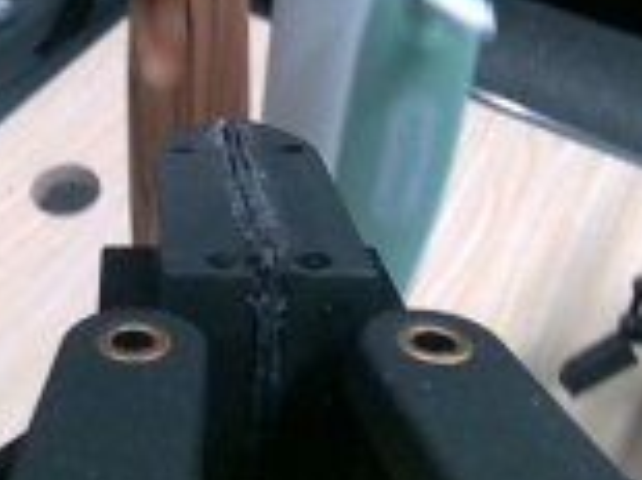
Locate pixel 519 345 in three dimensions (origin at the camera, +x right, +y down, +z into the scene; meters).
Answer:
(0.116, 0.062, 0.587)

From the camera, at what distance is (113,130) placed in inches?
26.16

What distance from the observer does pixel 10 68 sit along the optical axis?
1.68m

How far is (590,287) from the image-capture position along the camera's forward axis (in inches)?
24.54

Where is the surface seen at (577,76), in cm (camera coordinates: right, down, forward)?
(44.7, -29.4, 168.4)

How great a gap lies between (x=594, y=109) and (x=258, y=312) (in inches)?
64.54

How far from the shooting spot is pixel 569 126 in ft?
5.01

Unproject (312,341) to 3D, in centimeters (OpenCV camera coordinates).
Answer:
(-0.1, 0.9, 8.3)

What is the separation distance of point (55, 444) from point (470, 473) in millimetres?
27

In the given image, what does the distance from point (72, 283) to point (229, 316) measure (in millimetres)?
514

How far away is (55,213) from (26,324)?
94 millimetres

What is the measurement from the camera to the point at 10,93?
5.368 ft

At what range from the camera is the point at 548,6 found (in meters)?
1.71

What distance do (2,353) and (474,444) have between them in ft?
1.69

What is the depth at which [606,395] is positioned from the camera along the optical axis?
573 millimetres

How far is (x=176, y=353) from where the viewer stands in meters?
0.07

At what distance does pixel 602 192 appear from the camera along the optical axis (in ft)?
2.23

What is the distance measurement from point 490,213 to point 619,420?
159 mm
